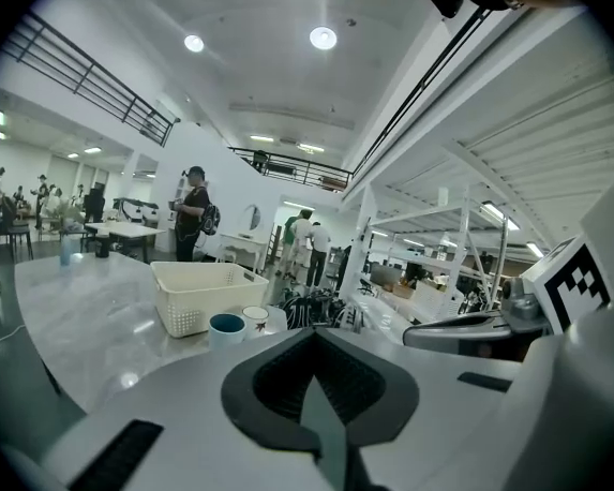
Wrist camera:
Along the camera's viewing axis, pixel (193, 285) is 0.56 meters out.
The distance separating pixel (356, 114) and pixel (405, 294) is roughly 5.24 meters.
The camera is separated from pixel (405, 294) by 1.45 meters.
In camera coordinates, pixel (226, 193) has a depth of 3.51 meters.
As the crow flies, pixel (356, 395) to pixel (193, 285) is 0.70 meters.
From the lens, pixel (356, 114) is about 4.07 meters away.
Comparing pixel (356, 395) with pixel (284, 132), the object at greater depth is pixel (284, 132).
